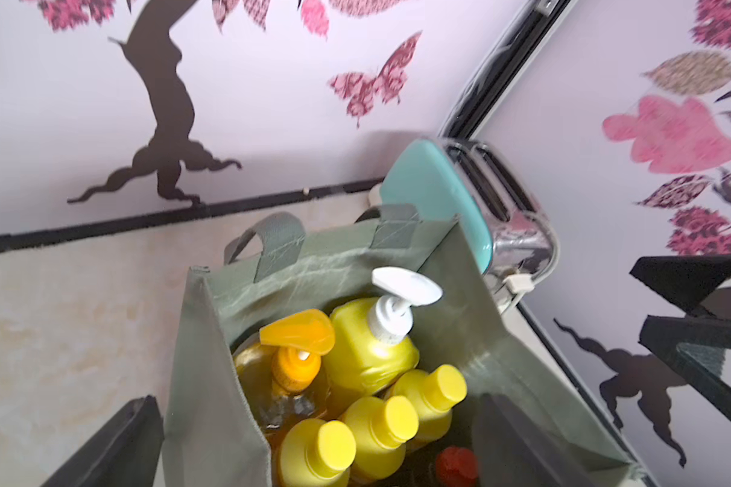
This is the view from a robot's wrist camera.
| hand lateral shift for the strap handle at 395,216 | right by 70 millimeters |
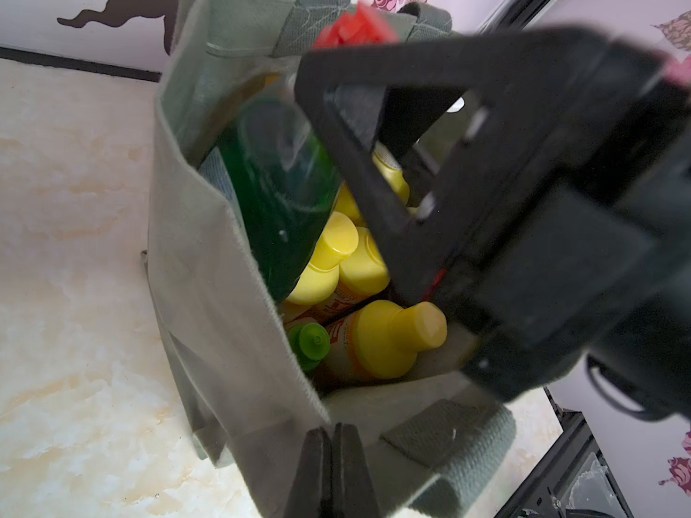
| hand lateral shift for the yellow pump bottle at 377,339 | right by 36 millimeters |
